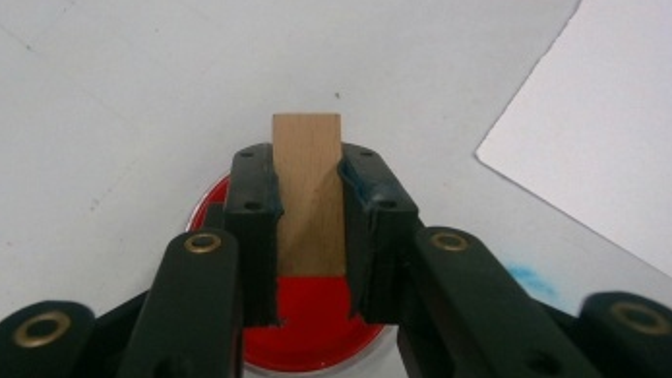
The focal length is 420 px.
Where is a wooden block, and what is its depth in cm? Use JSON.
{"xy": [308, 192], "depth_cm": 10.2}
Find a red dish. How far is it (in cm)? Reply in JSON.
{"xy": [310, 328], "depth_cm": 13.8}
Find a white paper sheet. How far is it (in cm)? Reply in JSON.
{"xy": [616, 140], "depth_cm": 15.7}
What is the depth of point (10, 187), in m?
0.18
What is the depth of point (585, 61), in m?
0.17
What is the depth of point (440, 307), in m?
0.07
